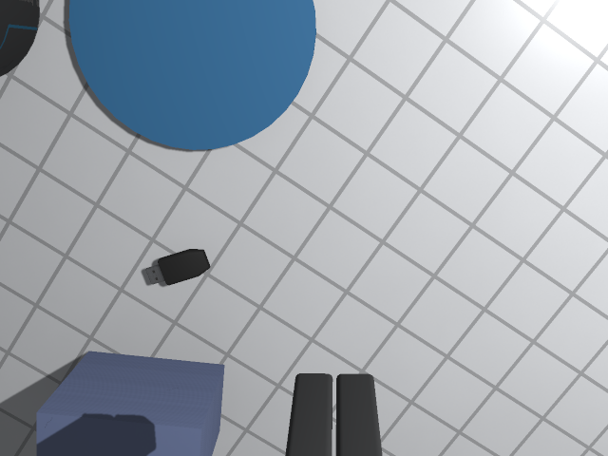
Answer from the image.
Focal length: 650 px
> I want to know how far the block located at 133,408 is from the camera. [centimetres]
It's roughly 27.0 cm from the lens.
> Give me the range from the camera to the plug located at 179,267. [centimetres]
The depth is 29.8 cm.
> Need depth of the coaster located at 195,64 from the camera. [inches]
That's 10.9 in.
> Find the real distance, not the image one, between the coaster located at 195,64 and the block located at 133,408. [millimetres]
Roughly 145 mm in a straight line.
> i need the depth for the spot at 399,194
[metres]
Around 0.290 m.
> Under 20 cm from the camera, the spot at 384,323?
No
